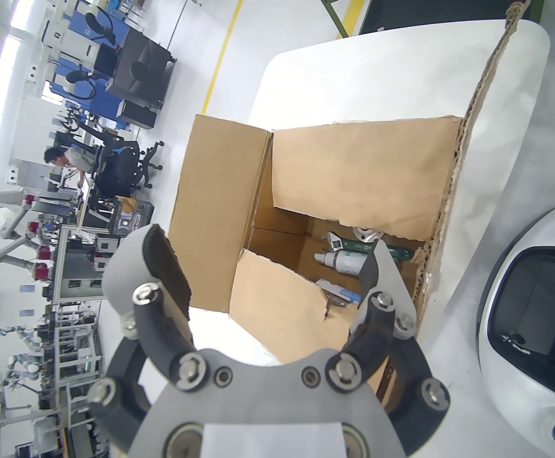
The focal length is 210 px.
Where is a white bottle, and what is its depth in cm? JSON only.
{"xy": [344, 261], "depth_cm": 36.9}
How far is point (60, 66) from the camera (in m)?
2.424
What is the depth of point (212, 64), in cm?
211.4
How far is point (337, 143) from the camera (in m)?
0.250
